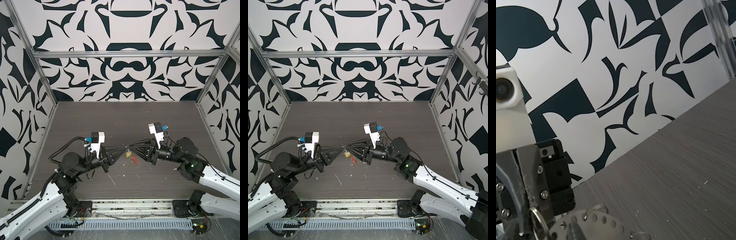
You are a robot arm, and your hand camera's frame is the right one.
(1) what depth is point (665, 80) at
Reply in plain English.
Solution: Looks like 80.5 cm.
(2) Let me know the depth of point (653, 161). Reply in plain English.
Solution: Roughly 64.8 cm from the viewpoint.
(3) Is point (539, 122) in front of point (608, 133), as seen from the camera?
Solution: yes
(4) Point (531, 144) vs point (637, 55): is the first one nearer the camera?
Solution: yes
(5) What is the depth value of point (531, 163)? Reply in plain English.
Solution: I'd say 14.7 cm.
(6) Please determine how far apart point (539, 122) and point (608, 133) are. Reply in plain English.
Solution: Approximately 25.9 cm.
